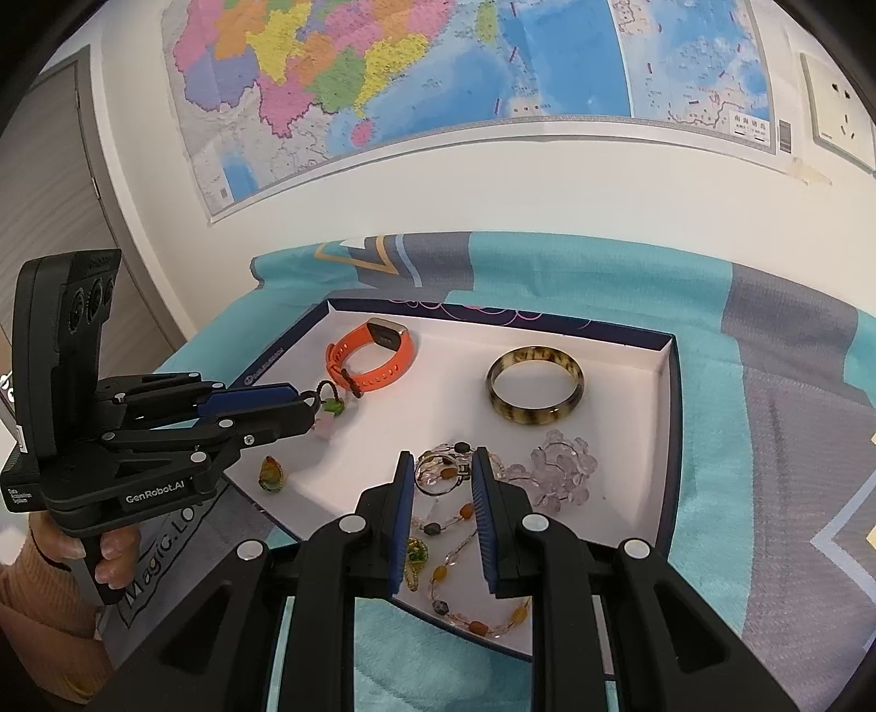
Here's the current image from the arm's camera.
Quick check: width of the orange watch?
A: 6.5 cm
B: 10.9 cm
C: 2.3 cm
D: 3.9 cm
A: 6.5 cm

